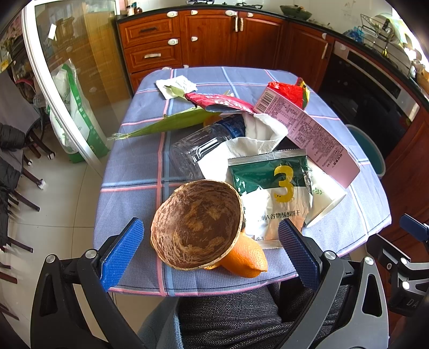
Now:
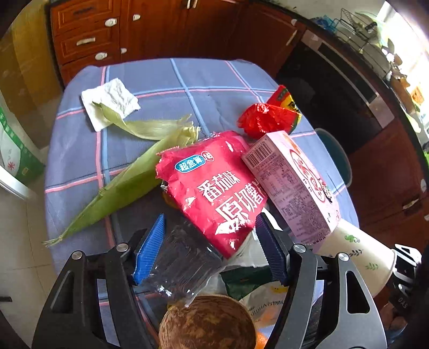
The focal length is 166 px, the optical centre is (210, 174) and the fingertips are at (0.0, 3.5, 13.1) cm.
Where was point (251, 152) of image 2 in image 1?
[259, 102]
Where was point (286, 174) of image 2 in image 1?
[288, 109]
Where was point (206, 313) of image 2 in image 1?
[210, 206]
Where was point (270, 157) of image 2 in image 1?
[274, 101]
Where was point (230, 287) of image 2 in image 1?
[237, 179]
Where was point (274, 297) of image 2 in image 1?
[277, 207]
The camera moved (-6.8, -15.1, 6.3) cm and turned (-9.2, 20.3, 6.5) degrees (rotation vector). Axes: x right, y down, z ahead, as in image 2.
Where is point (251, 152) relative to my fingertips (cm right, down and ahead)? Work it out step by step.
In image 1: (259, 102)
Lens distortion: too large to triangulate
Estimated depth ≈ 18.2 cm
Right of the camera ≈ 4.7 cm
Down from the camera ≈ -2.5 cm
Offset = (right, down, depth) − fingertips = (4.7, -2.5, 18.2) − (0.0, 3.5, 13.1) = (4.7, -6.0, 5.1) cm
Would the fingertips close on that exact spot? no
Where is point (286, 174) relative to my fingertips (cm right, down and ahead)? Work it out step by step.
In image 1: (288, 109)
Lens distortion: too large to triangulate
Estimated depth ≈ 16.5 cm
Right of the camera ≈ 8.2 cm
Down from the camera ≈ 0.0 cm
Offset = (right, down, depth) − fingertips = (8.2, 0.0, 16.5) − (0.0, 3.5, 13.1) = (8.2, -3.5, 3.4) cm
Would the fingertips close on that exact spot? no
